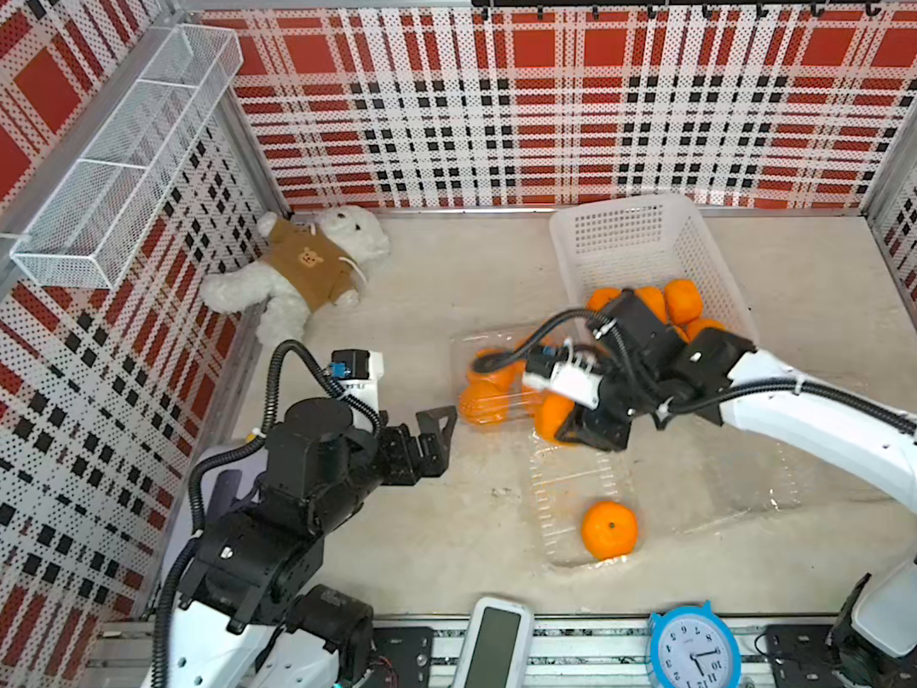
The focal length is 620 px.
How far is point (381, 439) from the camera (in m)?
0.629
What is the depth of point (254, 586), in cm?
47.0
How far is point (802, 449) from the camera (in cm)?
53.2
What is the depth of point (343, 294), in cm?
106.3
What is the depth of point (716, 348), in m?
0.587
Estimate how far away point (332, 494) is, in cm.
55.8
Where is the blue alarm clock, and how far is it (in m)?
(694, 655), 0.727 m
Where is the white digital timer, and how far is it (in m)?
(495, 650), 0.719 m
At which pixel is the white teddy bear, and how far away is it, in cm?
(302, 267), 105.2 cm
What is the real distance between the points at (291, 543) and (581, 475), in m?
0.479
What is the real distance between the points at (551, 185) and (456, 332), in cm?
37.0
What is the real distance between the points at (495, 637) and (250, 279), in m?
0.663
